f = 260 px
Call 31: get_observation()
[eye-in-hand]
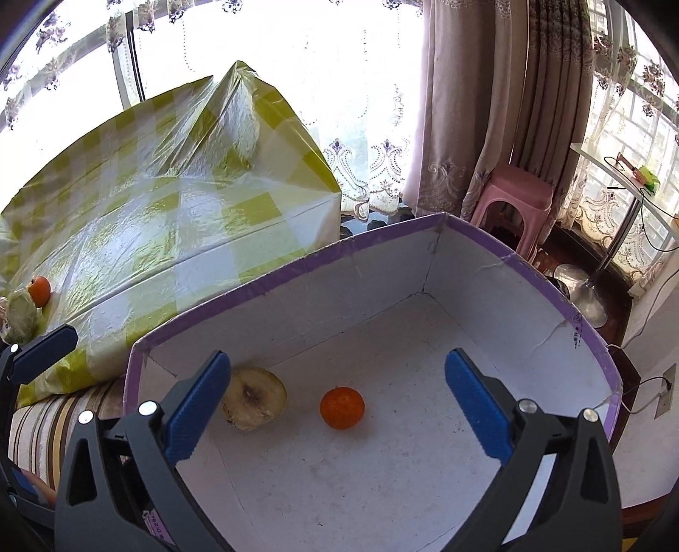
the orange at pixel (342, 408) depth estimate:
0.199 m
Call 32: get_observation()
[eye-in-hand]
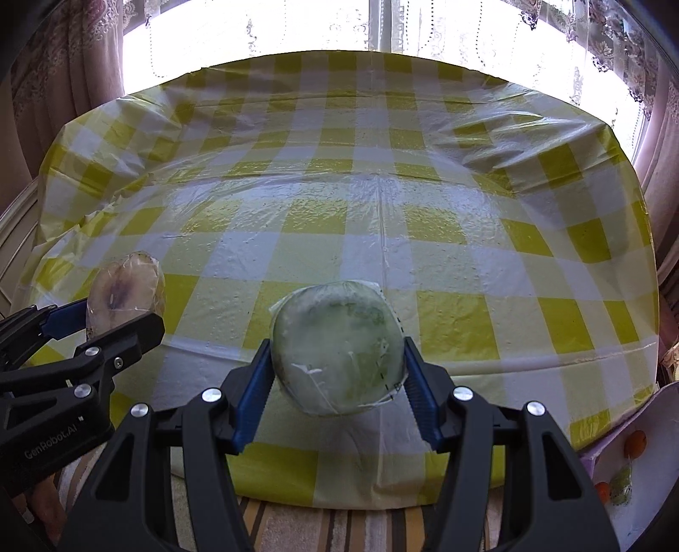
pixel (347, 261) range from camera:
0.202 m
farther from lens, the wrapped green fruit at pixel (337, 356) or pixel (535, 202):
pixel (535, 202)
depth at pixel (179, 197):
0.283 m
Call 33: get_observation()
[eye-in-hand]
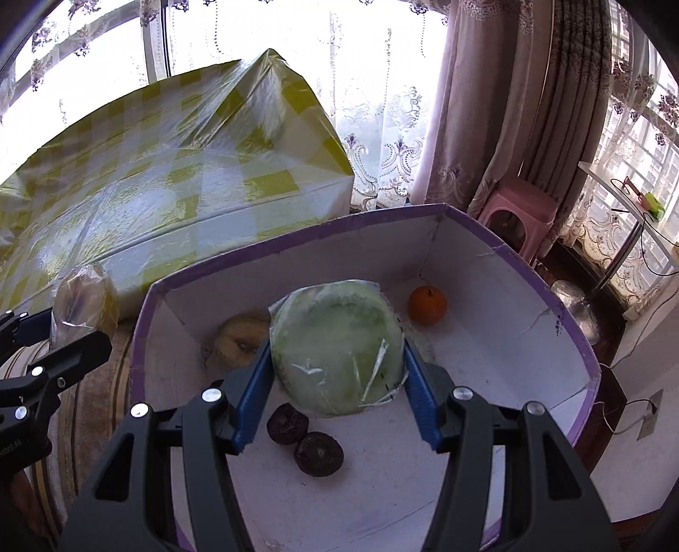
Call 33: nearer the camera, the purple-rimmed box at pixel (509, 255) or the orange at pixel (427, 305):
the purple-rimmed box
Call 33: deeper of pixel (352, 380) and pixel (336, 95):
pixel (336, 95)
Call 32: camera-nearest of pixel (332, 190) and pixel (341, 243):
pixel (341, 243)
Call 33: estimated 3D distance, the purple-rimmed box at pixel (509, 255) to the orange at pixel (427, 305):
0.104 m
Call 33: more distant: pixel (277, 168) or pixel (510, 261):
pixel (277, 168)
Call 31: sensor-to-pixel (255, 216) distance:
0.249 m
